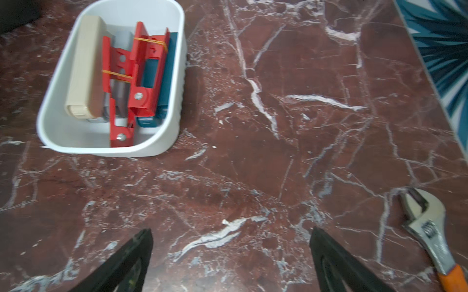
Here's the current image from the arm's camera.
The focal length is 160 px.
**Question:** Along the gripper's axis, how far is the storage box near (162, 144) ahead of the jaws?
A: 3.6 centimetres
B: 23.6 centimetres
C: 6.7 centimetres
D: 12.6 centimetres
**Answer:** D

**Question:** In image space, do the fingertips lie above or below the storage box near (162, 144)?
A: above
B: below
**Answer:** B

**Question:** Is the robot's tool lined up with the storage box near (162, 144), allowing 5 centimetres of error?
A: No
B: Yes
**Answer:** A

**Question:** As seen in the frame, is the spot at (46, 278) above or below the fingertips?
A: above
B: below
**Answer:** B

